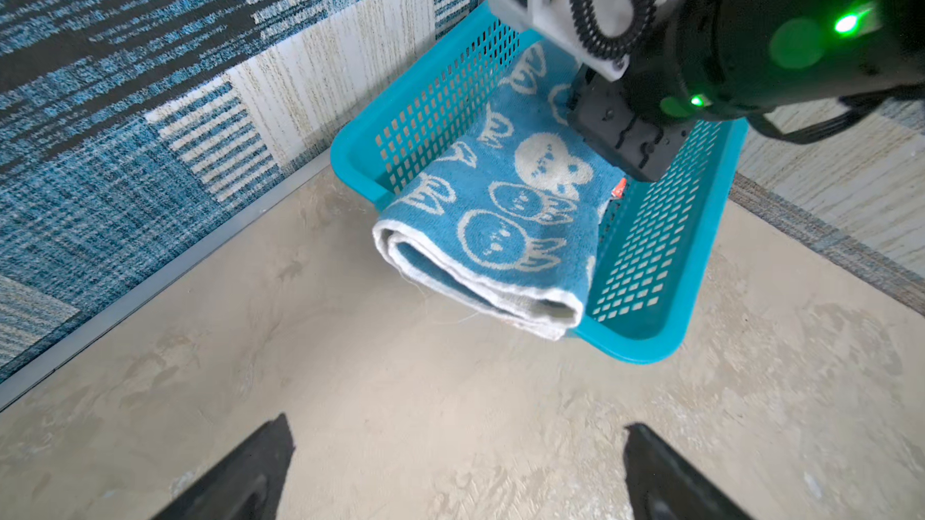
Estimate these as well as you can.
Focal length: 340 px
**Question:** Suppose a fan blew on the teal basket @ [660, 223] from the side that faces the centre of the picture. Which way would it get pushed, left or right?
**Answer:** Right.

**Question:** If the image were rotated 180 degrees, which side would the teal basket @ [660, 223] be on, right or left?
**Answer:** Left.

